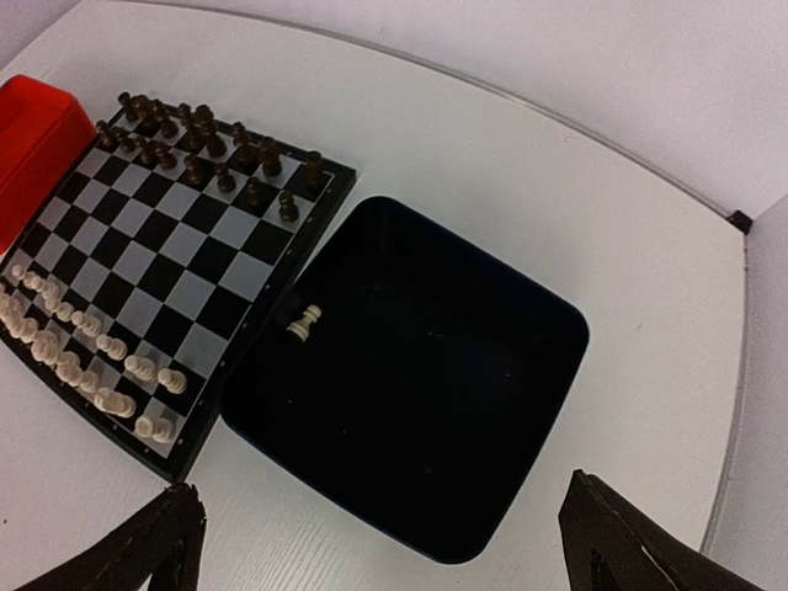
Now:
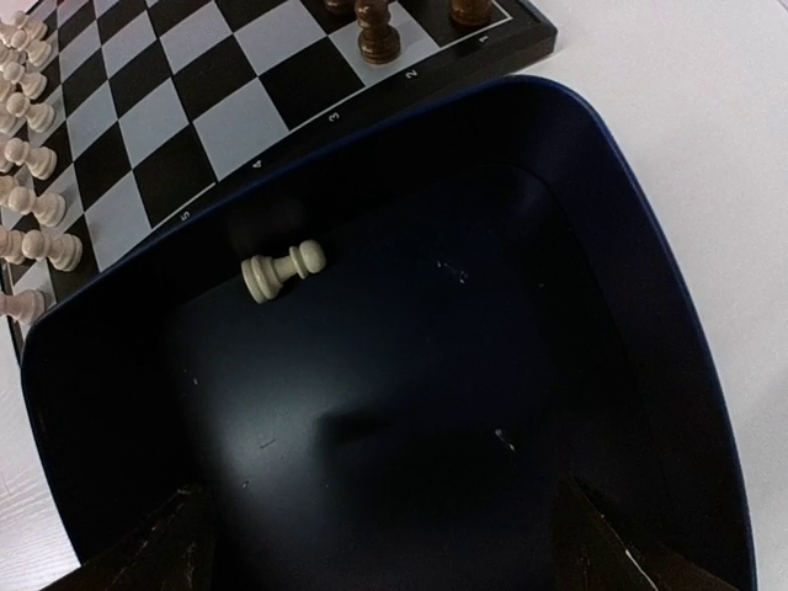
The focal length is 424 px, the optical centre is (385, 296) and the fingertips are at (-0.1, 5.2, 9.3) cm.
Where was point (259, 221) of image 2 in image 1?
[285, 308]
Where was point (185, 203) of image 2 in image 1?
[241, 320]
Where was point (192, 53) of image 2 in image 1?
[190, 253]
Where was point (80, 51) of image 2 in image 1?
[91, 279]
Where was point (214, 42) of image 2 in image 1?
[200, 243]
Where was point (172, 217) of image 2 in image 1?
[238, 329]
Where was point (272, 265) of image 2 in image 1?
[302, 321]
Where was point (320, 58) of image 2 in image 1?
[265, 230]
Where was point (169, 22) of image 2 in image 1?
[158, 242]
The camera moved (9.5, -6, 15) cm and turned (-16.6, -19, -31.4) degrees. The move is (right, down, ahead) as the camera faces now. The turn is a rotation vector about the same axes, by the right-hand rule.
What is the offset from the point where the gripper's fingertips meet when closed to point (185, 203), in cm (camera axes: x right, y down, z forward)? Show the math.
Match in image 1: (241, 320)
Lens distortion: significant, but it mostly cancels in the depth
Without the rotation = (241, 320) rotated by (16.6, 19, 31.4) degrees = (420, 161)
Shift in x = 420 - 185 = 235 px
Pixels from centre = 420 - 385 = 35 px
Depth = (focal length · move right - pixels from centre · move ahead) / shift = (424 · 9.5 - 35 · 15) / 235 = (4028 - 525) / 235 = 3503 / 235 = 14.9 cm
Right of the camera ≈ -7.7 cm
Down from the camera ≈ -3.6 cm
From the fingertips = (right, down, depth) - fingertips = (-7.7, -3.6, 14.9) - (-0.1, 5.2, 9.3) = (-7.6, -8.8, 5.6) cm
If I closed now, would that point be between the fingertips? no
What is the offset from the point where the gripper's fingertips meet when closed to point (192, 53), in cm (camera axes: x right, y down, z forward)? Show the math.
Match in image 1: (190, 253)
Lens distortion: too large to triangulate
Depth by eye ≈ 15.2 cm
Right of the camera ≈ -8.4 cm
Down from the camera ≈ -10.7 cm
From the fingertips = (right, down, depth) - fingertips = (-8.4, -10.7, 15.2) - (-0.1, 5.2, 9.3) = (-8.3, -15.9, 5.9) cm
If I closed now, would that point be between the fingertips? no
